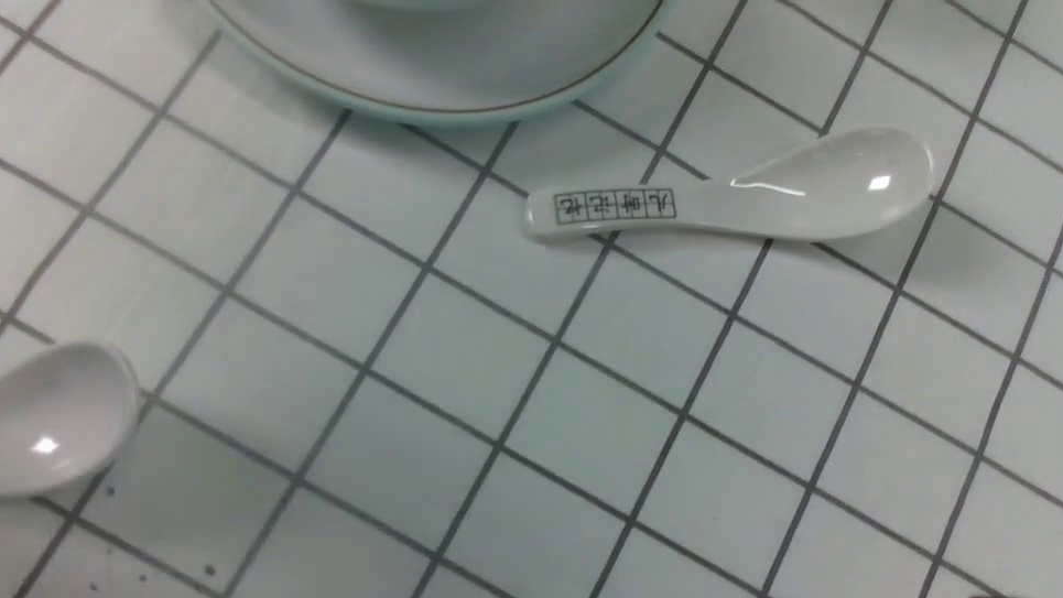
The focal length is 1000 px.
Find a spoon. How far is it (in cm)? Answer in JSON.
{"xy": [841, 188], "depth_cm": 33.8}
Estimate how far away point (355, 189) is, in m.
0.32
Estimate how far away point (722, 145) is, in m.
0.35
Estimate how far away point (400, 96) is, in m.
0.32
